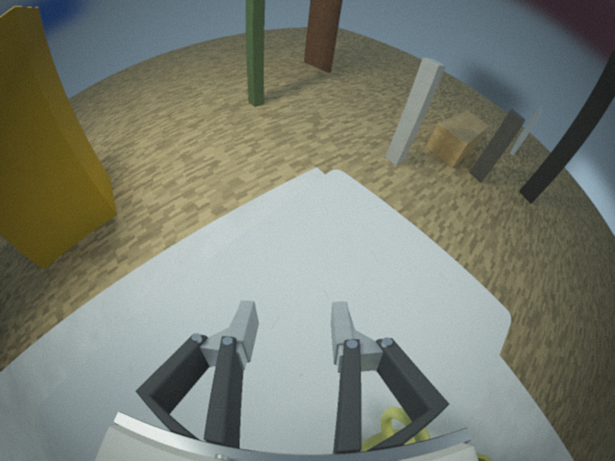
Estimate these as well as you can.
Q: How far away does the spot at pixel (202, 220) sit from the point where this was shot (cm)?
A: ~103.5 cm
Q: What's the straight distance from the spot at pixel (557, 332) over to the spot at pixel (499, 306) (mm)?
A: ~1525 mm
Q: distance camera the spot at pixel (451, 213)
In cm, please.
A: ~120.9 cm
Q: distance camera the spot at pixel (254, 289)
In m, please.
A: ~0.235 m
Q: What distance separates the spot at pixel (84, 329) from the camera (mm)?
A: ~177 mm
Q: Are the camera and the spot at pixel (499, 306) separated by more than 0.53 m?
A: nope
